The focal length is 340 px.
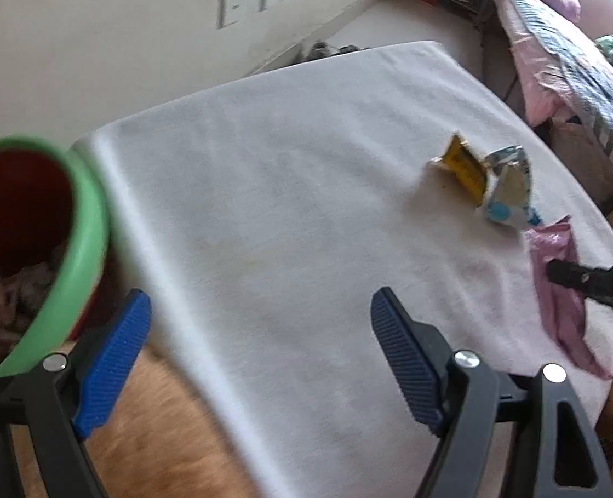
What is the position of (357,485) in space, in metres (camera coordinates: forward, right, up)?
(0.177, 0.038, -0.153)

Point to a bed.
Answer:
(594, 79)

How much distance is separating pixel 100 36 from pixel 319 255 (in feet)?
1.614

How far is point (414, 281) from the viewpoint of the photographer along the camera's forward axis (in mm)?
254

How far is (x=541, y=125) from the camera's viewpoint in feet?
1.756

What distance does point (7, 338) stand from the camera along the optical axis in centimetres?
22.9

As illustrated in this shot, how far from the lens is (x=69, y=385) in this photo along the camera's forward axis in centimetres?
6.2

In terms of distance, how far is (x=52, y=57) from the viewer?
1.076 ft

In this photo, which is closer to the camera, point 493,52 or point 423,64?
point 423,64

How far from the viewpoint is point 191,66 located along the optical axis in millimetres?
646

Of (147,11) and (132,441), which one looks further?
(147,11)

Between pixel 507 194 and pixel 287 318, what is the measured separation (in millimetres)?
244

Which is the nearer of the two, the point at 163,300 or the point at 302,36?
the point at 163,300

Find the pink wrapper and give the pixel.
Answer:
(559, 293)

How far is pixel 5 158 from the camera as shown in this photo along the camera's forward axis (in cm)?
21.2

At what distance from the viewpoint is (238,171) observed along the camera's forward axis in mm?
271

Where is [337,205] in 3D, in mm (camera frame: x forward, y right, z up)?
(274, 25, 35)

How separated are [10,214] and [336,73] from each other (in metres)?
0.410

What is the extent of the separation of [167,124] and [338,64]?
231mm
